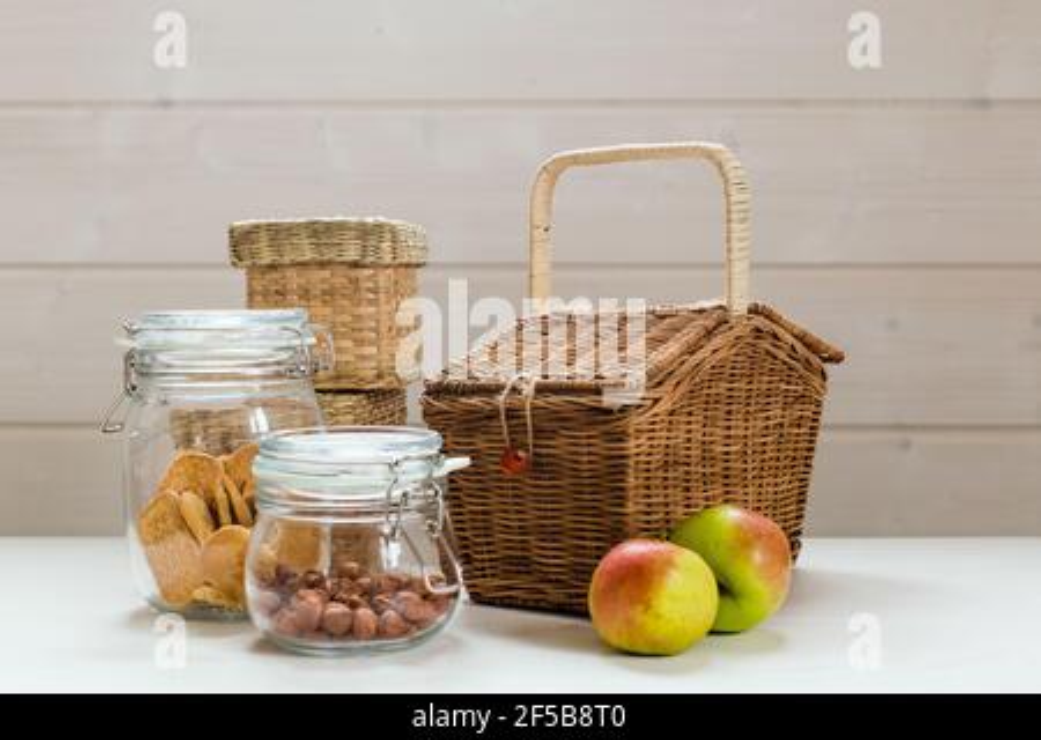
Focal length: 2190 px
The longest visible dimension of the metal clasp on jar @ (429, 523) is 0.08 m.
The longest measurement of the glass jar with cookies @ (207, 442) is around 0.18 m.
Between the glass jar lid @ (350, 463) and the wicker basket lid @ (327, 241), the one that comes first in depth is the glass jar lid.
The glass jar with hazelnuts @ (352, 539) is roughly 0.11 m across.
